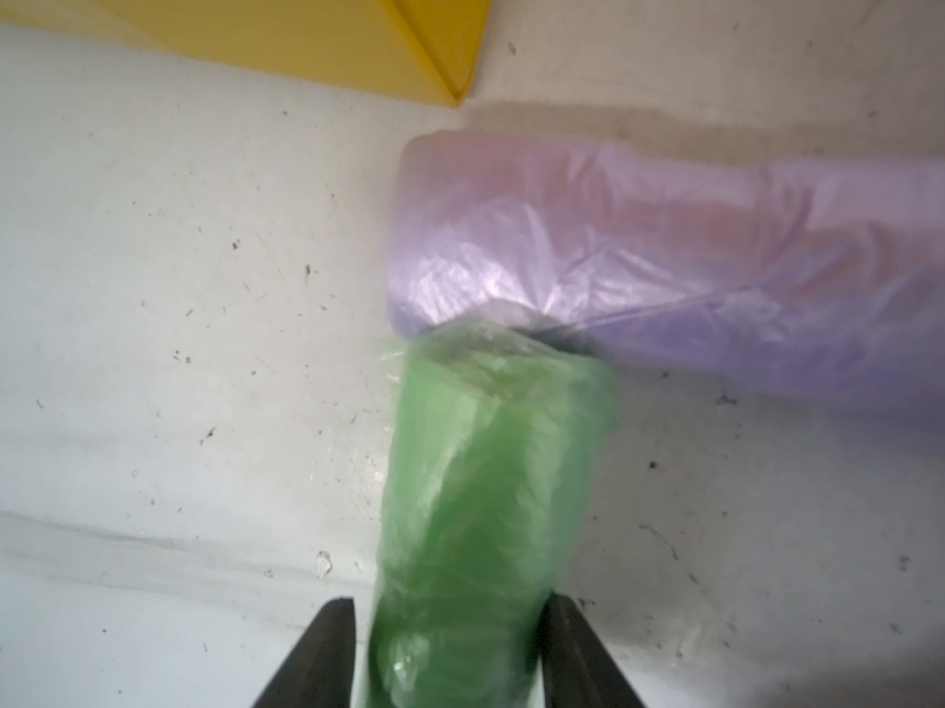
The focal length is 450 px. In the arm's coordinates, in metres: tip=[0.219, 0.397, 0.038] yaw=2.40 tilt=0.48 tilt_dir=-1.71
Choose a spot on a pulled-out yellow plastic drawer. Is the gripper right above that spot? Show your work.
Pulled-out yellow plastic drawer: pixel (383, 32)
Going straight down, the gripper lands at: (449, 623)
Error right in the image ≈ -0.007 m
Error up in the image ≈ 0.104 m
Image right, in the arm's axes = (cos(yaw), sin(yaw)) = (cos(2.40), sin(2.40)) = (-0.737, 0.675)
Image up, in the arm's axes = (-sin(yaw), cos(yaw)) = (-0.675, -0.737)
Move = error right × image right + error up × image up = -0.007 × (-0.737, 0.675) + 0.104 × (-0.675, -0.737) = (-0.065, -0.081) m
Goal = tip + move = (0.219, 0.397) + (-0.065, -0.081) = (0.154, 0.316) m
Distance to move = √((-0.065)² + (-0.081)²) = 0.104 m
Lined up (within 0.02 m)? 0.104 ≥ 0.02, so no
